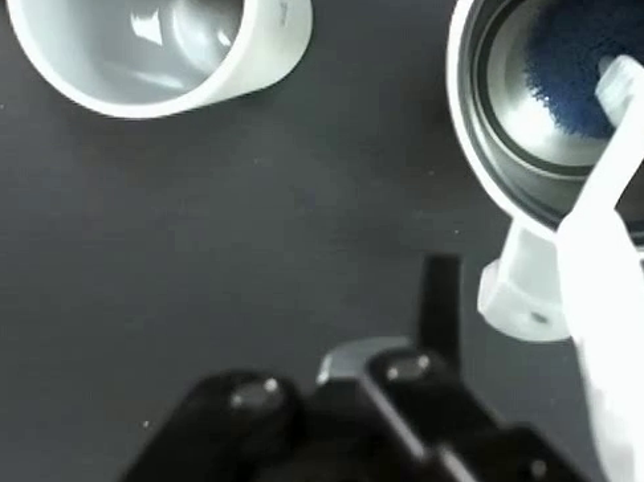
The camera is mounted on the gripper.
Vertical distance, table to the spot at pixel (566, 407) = 0.000m
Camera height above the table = 0.450m
